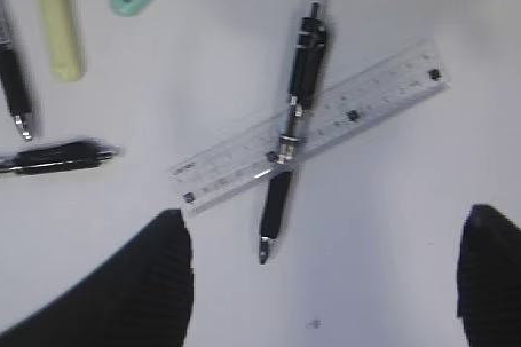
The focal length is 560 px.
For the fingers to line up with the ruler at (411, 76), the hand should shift 5 centimetres to the right.
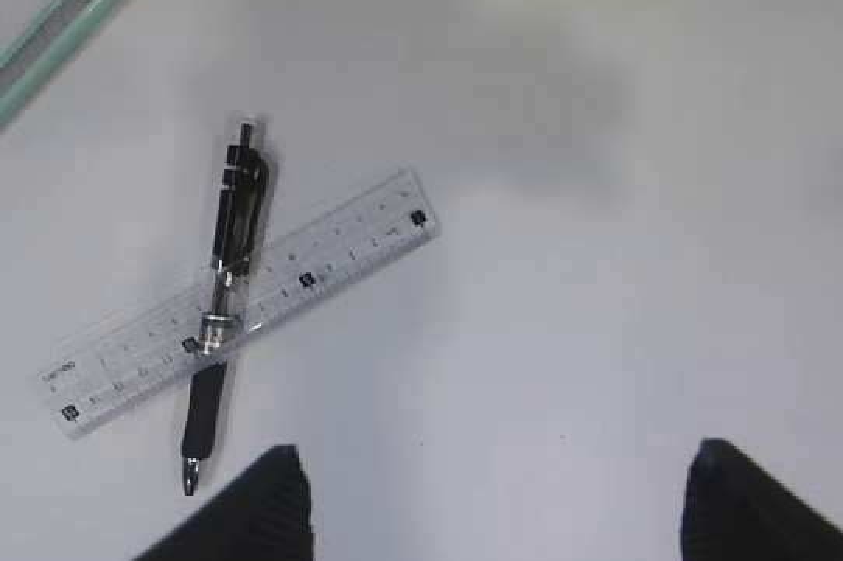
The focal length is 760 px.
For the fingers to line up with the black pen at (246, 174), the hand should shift 9 centimetres to the left.
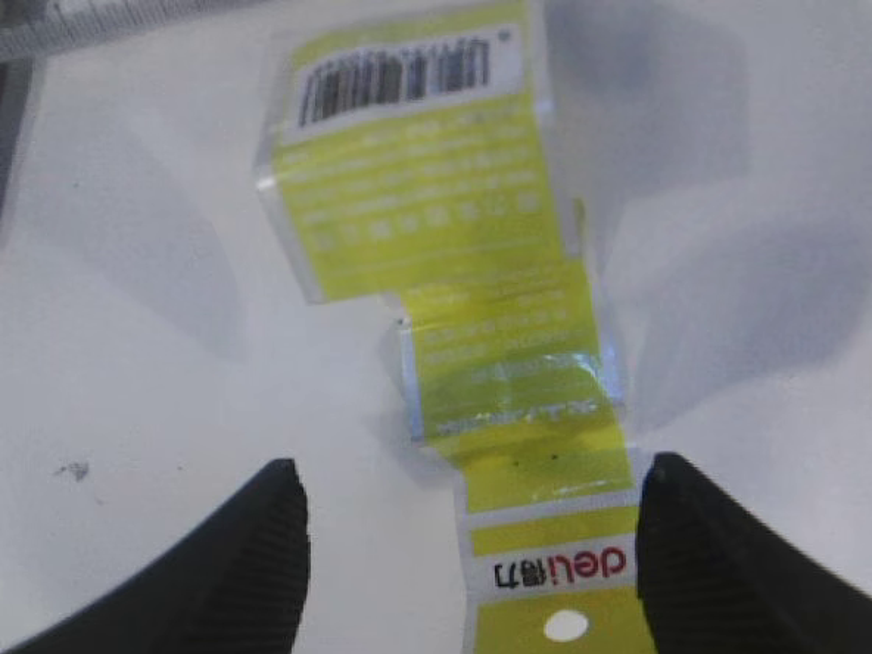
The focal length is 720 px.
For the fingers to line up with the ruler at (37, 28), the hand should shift 7 centimetres to the left.
